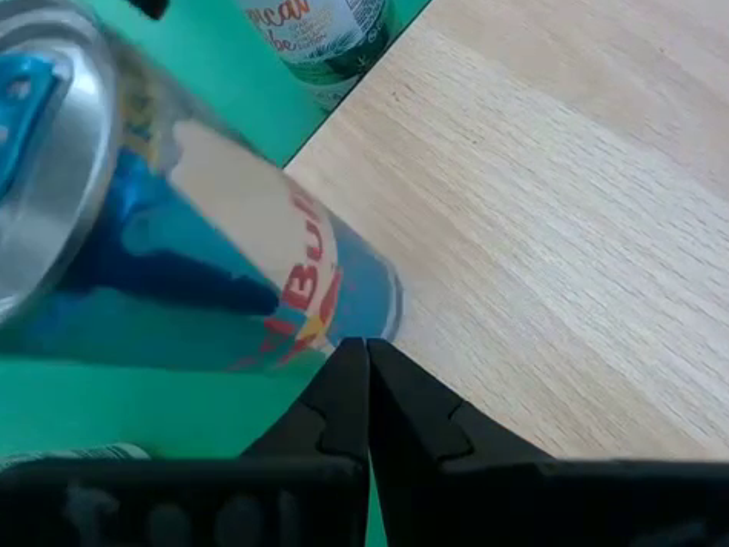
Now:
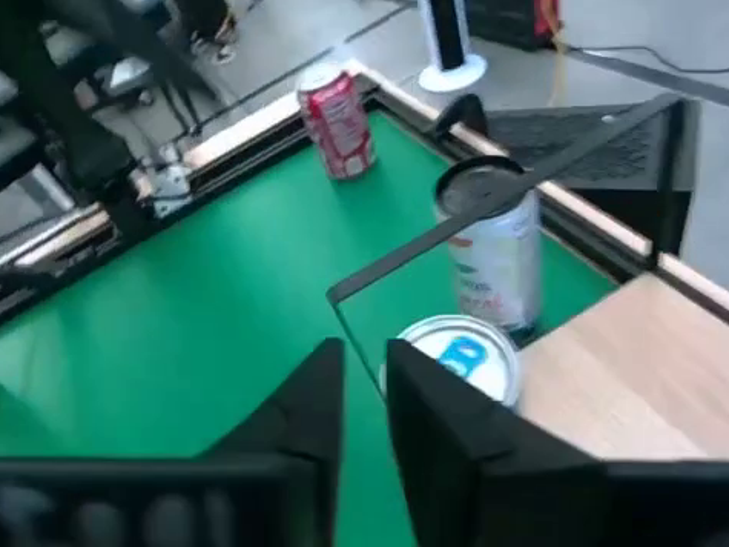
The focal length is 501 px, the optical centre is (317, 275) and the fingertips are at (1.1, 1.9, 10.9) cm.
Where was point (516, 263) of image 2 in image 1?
out of view
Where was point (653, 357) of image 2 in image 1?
[552, 14]
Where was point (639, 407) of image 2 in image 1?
[543, 107]
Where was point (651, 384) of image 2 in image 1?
[555, 58]
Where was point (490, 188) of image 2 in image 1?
out of view
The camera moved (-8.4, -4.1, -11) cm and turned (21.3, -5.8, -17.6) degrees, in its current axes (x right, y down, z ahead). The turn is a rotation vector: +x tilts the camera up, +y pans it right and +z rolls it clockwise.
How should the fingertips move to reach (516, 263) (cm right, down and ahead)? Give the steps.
In image 1: out of view, so can't triangulate
Estimated depth ≈ 29.7 cm
Right of the camera = (x - centre x) * depth / focal length = (516 - 317) * 29.7 / 501 = 11.8 cm
Down from the camera = (y - centre y) * depth / focal length = (263 - 275) * 29.7 / 501 = -0.7 cm
Offset = (right, down, depth) - fingertips = (11.8, -0.7, 29.7) - (1.1, 1.9, 10.9) = (10.7, -2.6, 18.8) cm
If I closed now, would that point be between the fingertips? no
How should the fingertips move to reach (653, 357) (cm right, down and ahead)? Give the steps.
In image 1: (552, 14)
Lens distortion: small
With the camera's turn undone = (552, 14) rotated by (-21.3, 5.8, 17.6) degrees = (632, 294)
Shift in y = 294 - 357 = -63 px
Pixels from centre = 294 - 275 = 19 px
Depth = (focal length * move down - pixels from centre * move ahead) / shift = (501 * (-4.1) - 19 * (-11)) / (-63) = (-2054.1 - (-209)) / (-63) = -1845.1 / (-63) = 29.3 cm
Right of the camera ≈ 19.9 cm
Down from the camera ≈ 4.8 cm
Offset = (right, down, depth) - fingertips = (19.9, 4.8, 29.3) - (1.1, 1.9, 10.9) = (18.8, 2.9, 18.4) cm
If I closed now, would that point be between the fingertips? no
